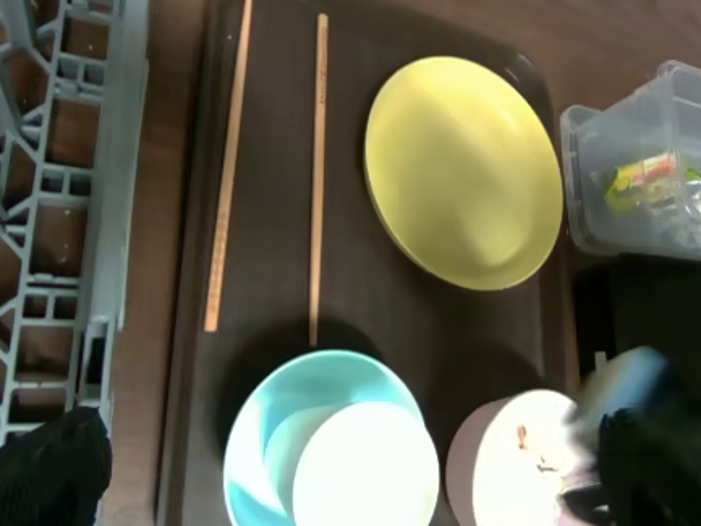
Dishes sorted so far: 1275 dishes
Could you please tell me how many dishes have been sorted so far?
1275 dishes
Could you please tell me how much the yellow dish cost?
Sorry, the photo can't show its price.
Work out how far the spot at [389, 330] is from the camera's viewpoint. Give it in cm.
approx. 36.9 cm
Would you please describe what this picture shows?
A dark tray on a wooden surface holds two thin wooden sticks, a yellow dish, a light blue bowl with a white round item inside it, and a pale cup-like container, with a grey plastic frame on the left and a clear plastic container on the right.
